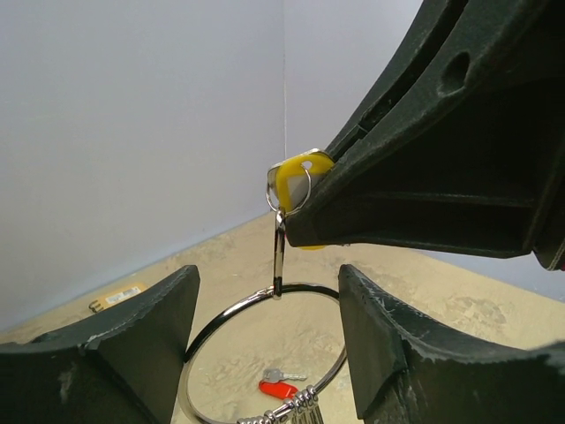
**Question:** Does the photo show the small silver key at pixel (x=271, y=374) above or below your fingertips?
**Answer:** Below.

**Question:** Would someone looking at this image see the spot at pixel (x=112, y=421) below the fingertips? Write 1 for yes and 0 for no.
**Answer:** 1.

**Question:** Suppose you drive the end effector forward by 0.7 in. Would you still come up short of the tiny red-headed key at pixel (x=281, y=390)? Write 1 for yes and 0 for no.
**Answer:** 1

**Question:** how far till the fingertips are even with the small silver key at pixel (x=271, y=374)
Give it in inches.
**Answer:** Approximately 2 in.

